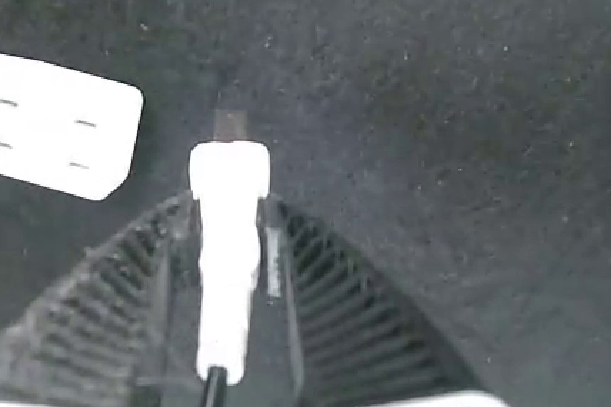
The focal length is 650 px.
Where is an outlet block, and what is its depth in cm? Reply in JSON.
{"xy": [37, 124], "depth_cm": 18.3}
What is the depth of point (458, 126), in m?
0.187
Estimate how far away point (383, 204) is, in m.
0.194
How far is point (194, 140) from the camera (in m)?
0.191
